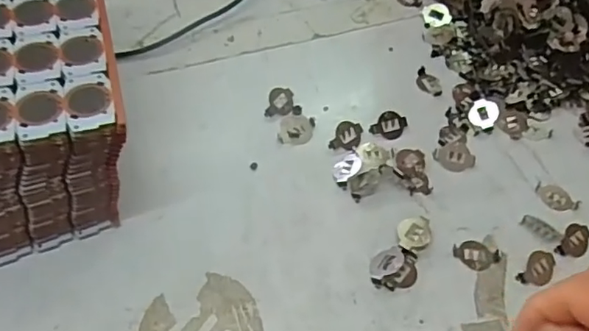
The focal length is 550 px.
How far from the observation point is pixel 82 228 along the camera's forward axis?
0.26 meters

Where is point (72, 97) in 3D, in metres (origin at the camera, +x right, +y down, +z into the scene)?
(-0.088, -0.027, 0.218)

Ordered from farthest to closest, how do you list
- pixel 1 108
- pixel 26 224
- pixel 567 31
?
pixel 567 31 > pixel 26 224 > pixel 1 108

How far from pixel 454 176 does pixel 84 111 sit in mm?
193

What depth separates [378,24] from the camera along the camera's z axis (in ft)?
1.24

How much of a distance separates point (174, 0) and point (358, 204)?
19.5 centimetres

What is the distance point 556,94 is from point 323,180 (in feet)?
0.54

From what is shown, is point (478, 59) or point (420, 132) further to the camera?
point (478, 59)

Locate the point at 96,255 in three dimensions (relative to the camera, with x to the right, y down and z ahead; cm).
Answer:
(-9.3, 4.2, 25.7)

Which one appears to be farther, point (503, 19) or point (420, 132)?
point (503, 19)

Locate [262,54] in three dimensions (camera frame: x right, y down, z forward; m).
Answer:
(-0.020, -0.071, 0.348)

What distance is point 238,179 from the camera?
0.29 metres

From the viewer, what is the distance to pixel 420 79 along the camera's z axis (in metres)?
0.35

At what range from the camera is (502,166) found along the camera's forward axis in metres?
0.31

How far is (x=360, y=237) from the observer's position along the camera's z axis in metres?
0.27

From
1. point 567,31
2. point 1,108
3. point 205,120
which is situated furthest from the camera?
point 567,31

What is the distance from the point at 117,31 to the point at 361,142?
6.72 inches

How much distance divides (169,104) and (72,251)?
0.337ft

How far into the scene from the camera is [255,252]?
264 mm

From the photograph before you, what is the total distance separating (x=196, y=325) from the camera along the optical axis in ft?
0.79

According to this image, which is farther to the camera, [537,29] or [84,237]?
[537,29]

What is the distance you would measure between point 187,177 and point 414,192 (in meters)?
0.12

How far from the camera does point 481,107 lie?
1.081 ft
